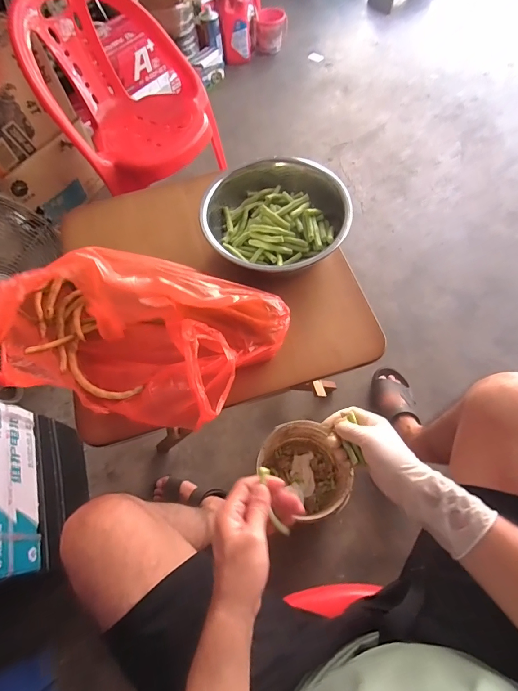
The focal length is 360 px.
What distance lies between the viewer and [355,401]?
3.160 ft

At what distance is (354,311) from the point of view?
568mm

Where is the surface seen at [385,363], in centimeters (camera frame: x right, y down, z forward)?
(36.3, 5.1, 102.6)

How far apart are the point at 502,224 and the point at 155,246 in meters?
1.214

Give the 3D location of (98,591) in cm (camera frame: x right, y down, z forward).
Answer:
(-17.8, 27.2, 39.5)

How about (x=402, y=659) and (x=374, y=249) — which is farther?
(x=374, y=249)

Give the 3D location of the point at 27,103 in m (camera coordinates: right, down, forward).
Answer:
(-0.695, -0.727, 1.072)

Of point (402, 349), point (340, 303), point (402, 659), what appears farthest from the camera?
point (402, 349)

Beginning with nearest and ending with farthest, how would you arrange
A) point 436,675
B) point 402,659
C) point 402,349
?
point 436,675 → point 402,659 → point 402,349

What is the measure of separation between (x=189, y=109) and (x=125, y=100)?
21.9 centimetres

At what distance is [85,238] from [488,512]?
0.735 m

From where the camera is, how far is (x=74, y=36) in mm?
1032

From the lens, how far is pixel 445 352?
100.7 centimetres

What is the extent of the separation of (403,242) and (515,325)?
0.452 m

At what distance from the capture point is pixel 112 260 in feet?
1.709

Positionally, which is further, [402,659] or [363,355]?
[363,355]

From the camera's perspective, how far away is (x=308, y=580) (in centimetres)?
83.3

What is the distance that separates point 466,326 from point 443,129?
1.021 metres

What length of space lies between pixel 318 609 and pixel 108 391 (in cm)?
45.1

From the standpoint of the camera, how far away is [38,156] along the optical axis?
117.4 cm

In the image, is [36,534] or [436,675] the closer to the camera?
[436,675]

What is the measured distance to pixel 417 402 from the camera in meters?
0.946

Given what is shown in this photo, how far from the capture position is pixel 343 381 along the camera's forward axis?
1.028 m
